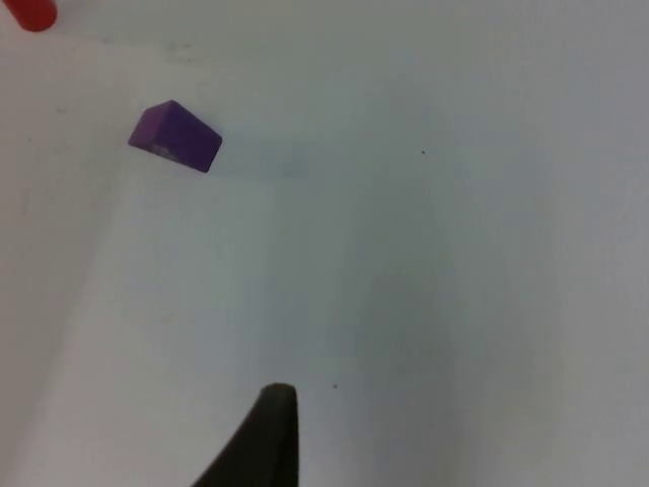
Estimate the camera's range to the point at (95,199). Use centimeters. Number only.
40.8
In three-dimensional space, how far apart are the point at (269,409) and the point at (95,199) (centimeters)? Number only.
34.2
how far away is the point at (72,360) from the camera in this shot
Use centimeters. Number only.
37.4
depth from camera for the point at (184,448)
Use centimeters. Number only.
35.7
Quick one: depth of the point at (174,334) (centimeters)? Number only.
37.9
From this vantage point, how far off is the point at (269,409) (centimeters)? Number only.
10.3
